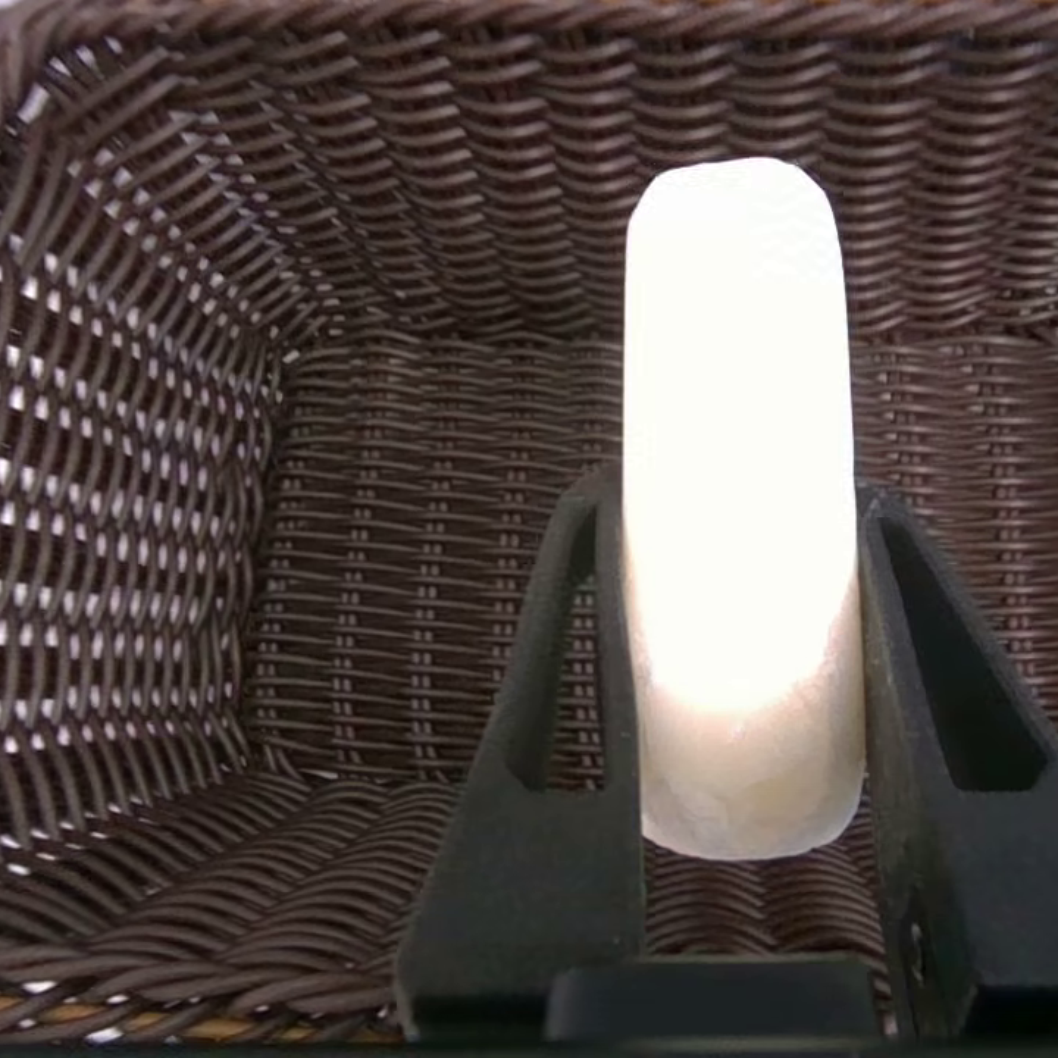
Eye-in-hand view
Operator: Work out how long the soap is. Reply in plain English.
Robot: Based on the photo, the length of the soap is estimated at 4.5 in.
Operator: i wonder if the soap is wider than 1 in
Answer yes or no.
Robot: Yes
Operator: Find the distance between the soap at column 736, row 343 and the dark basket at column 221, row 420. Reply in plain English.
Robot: A straight line from the soap at column 736, row 343 to the dark basket at column 221, row 420 would be 6.3 in long.
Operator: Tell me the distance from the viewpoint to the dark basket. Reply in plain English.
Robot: Seen from the camera, the dark basket lies at a depth of 9.9 in.
